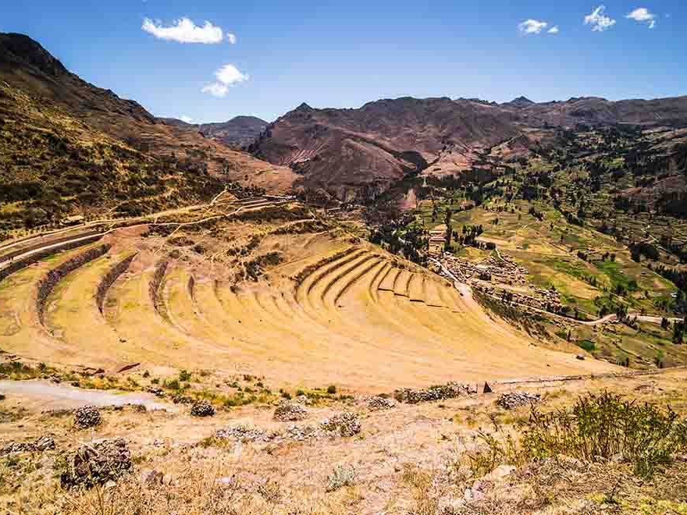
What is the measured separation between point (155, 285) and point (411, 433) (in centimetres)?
3766

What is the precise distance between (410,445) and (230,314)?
32014 millimetres

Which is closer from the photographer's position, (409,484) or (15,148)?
(409,484)

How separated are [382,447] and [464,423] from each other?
498 centimetres

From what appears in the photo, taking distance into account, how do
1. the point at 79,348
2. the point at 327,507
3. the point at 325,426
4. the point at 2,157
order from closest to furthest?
the point at 327,507 → the point at 325,426 → the point at 79,348 → the point at 2,157

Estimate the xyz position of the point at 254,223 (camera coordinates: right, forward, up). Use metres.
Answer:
(-17.87, 72.09, 6.75)

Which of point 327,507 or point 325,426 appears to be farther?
point 325,426

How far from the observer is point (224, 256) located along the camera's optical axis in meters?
57.2

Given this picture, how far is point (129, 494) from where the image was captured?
959cm

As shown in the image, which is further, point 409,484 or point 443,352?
point 443,352

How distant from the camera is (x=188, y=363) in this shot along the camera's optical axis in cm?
2568

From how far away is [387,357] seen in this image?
36693 millimetres

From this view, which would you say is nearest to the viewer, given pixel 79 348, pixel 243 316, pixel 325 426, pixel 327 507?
pixel 327 507

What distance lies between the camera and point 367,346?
4043 centimetres

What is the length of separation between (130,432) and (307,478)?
27.3 feet

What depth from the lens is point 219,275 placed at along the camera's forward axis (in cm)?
5147

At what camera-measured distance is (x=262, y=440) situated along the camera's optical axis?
47.7 ft

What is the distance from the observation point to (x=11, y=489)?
9.60 metres

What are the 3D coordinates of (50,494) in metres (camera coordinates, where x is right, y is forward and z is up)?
(-7.86, 9.39, -6.36)

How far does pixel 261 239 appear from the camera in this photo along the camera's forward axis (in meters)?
67.1

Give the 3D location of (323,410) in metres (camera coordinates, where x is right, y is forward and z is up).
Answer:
(-1.11, 19.62, -8.27)

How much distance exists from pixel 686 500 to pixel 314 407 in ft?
50.5

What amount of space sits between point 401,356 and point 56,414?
29.5 meters
